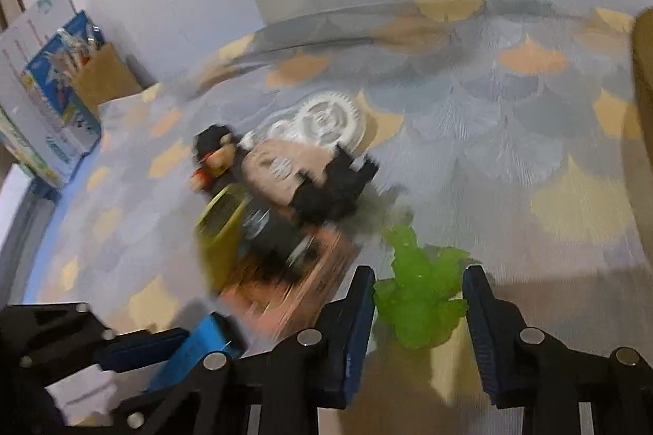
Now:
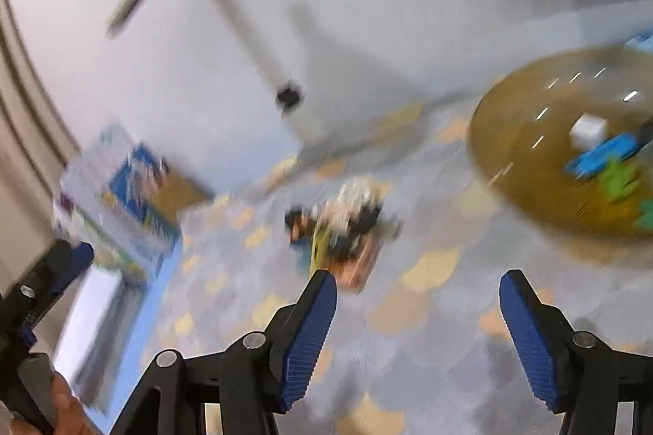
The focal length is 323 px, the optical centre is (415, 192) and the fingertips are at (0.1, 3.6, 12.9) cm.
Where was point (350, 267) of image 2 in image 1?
[286, 296]
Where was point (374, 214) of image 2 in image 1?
[359, 178]
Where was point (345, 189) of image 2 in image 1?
[310, 108]
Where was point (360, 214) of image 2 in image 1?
[328, 171]
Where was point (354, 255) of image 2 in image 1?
[297, 273]
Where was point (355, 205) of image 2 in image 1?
[321, 148]
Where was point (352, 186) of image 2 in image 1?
[324, 107]
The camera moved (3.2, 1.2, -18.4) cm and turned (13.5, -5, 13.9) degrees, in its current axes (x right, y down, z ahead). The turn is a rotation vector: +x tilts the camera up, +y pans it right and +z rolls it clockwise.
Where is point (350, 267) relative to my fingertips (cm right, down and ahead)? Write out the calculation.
In image 1: (286, 296)
Lens distortion: large, but it mostly cancels out here
With the camera's turn undone = (286, 296) rotated by (-13.5, 5, -13.9) degrees = (345, 412)
Shift in y = 412 − 267 = 145 px
Pixels from centre = 412 − 192 = 220 px
Depth = (focal length × move down − pixels from centre × move ahead) ÷ shift = (323 × 1.2 − 220 × (-18.4)) ÷ 145 = (387.6 − (-4048)) ÷ 145 = 4435.6 ÷ 145 = 30.6 cm
Right of the camera ≈ -6.4 cm
Down from the camera ≈ 7.3 cm
Offset = (right, down, depth) − fingertips = (-6.4, 7.3, 30.6) − (0.1, 3.6, 12.9) = (-6.5, 3.7, 17.7) cm
Between the fingers? no
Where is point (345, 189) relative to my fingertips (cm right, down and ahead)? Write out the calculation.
In image 1: (310, 108)
Lens distortion: too large to triangulate
Estimated depth ≈ 38.2 cm
Right of the camera ≈ -8.5 cm
Down from the camera ≈ -0.4 cm
Offset = (right, down, depth) − fingertips = (-8.5, -0.4, 38.2) − (0.1, 3.6, 12.9) = (-8.6, -4.0, 25.3) cm
Between the fingers? no
